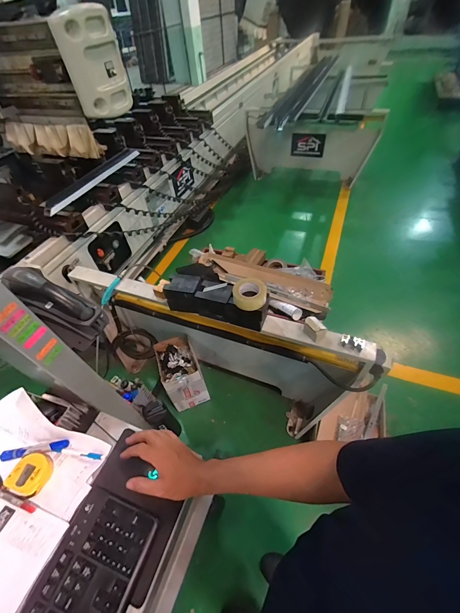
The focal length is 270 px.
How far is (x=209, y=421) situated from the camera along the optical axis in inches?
66.07

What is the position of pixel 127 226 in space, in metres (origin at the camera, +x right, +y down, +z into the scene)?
(-0.810, -0.632, 2.154)

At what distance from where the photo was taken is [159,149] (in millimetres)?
2428

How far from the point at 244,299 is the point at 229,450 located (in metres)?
1.049

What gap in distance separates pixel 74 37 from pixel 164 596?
8.223ft

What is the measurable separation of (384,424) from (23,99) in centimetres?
275.6

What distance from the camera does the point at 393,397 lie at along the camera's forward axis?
1.593 metres

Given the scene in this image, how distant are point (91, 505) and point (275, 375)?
1150 millimetres

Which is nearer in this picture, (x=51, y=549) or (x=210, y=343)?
(x=51, y=549)

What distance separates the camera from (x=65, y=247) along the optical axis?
164.4 centimetres

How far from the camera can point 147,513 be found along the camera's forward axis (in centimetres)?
49.5

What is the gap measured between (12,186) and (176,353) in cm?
142.1

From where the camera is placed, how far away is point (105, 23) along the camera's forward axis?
1.385 metres

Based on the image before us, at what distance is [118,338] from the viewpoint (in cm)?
180.6

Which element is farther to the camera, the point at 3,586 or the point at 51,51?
the point at 51,51

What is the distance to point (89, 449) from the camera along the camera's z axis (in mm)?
566

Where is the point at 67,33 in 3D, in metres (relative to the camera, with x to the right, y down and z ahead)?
(-0.751, -1.266, 1.267)

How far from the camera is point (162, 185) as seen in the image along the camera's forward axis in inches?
96.58

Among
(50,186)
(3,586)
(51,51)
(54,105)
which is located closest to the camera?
(3,586)

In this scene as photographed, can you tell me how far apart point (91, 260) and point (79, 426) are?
150.7 cm

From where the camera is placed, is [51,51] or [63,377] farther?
[51,51]

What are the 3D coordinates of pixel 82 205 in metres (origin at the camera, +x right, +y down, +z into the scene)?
(-0.974, -0.664, 1.799)

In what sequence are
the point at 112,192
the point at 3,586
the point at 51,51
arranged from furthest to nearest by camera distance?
1. the point at 112,192
2. the point at 51,51
3. the point at 3,586
